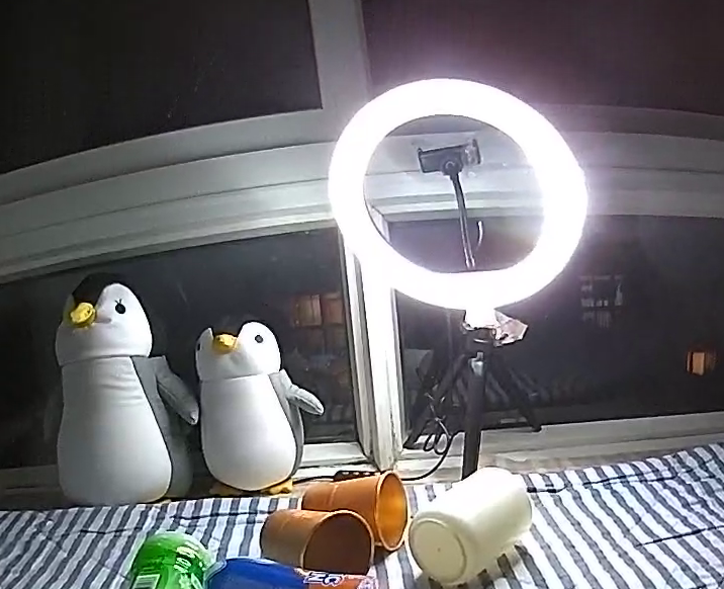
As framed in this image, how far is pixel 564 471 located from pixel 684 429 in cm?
27.6

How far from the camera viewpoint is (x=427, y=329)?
2.712 ft

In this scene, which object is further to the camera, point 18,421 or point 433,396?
point 18,421

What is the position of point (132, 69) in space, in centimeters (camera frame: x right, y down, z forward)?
(-30.5, -32.8, 79.1)

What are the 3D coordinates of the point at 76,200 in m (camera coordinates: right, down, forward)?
(-0.377, -0.142, 0.777)

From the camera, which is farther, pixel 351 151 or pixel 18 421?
pixel 18 421

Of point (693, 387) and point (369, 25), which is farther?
point (693, 387)

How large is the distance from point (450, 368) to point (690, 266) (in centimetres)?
40.9

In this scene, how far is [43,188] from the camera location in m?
0.780

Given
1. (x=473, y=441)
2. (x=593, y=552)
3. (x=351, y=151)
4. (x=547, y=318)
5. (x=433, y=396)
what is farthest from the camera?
(x=547, y=318)

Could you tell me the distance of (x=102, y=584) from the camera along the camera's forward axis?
1.696 ft

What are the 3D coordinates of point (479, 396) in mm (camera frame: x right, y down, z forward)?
(139, 117, 721)

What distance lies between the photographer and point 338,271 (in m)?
0.843

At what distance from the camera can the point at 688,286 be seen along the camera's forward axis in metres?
0.842

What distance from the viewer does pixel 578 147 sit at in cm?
77.6

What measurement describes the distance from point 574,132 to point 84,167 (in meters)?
0.647

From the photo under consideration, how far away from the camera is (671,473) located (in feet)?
2.129

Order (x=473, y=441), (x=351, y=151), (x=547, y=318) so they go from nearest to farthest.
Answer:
(x=351, y=151) < (x=473, y=441) < (x=547, y=318)

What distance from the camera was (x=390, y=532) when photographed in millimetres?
558

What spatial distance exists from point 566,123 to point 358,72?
28.0 centimetres

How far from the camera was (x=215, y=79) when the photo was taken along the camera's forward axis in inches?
31.19

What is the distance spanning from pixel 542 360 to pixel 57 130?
760 mm

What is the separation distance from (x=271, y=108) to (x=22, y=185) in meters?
0.360
